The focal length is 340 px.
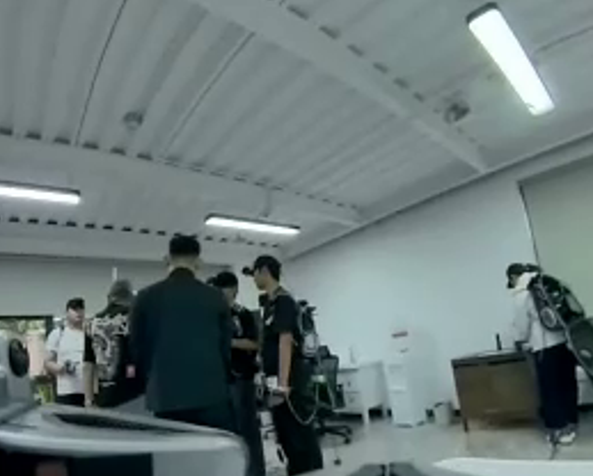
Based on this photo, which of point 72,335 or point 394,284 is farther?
point 394,284

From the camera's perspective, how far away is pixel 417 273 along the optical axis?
161.04 inches

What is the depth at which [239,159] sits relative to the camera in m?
3.388

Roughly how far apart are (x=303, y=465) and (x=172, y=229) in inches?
145.28

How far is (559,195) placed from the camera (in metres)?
2.915

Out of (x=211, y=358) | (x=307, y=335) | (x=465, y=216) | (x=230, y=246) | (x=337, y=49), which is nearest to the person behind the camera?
(x=211, y=358)

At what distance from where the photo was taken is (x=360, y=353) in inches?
181.83

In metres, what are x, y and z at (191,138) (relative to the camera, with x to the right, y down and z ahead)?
(-0.903, -0.844, 3.001)

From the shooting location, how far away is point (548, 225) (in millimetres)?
2970

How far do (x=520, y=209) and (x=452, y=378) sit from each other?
210.9 centimetres

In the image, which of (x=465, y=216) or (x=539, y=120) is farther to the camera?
(x=465, y=216)

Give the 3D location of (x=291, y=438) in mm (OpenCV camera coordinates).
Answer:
(-83, 1351, 2149)

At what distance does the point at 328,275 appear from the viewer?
5290mm

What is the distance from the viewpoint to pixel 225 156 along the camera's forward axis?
3324mm

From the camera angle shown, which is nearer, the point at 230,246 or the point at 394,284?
the point at 394,284

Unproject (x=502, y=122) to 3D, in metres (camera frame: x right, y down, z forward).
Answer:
(1.861, -1.156, 2.831)

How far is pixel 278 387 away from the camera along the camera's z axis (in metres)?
2.186

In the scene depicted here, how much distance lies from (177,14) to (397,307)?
3.779 metres

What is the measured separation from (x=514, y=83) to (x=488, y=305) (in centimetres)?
238.1

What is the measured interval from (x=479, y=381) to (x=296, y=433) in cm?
181.7

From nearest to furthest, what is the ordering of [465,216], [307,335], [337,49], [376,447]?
[337,49]
[307,335]
[376,447]
[465,216]

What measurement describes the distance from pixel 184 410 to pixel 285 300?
1048 millimetres

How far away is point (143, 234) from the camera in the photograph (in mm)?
4774
